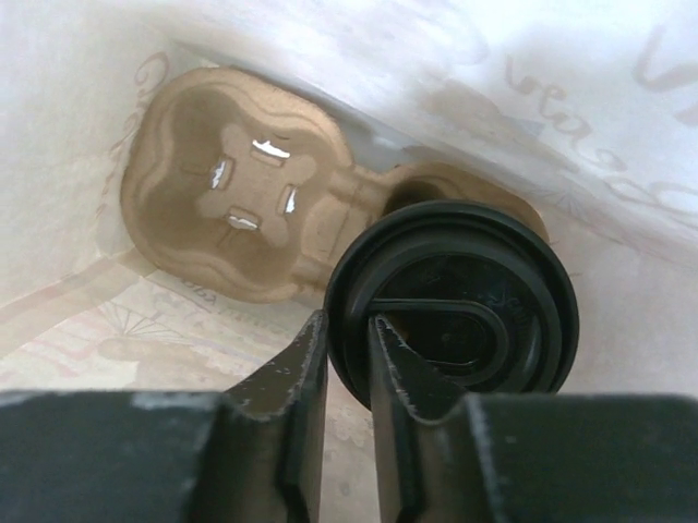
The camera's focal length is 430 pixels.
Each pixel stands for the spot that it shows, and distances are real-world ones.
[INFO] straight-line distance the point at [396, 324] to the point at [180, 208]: 12.5 cm
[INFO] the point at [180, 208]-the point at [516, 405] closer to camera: the point at [516, 405]
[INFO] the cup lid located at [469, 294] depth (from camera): 13.7 cm
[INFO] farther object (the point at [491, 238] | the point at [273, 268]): the point at [273, 268]
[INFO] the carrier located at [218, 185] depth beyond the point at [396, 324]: 6.0 cm
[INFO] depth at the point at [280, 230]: 20.0 cm
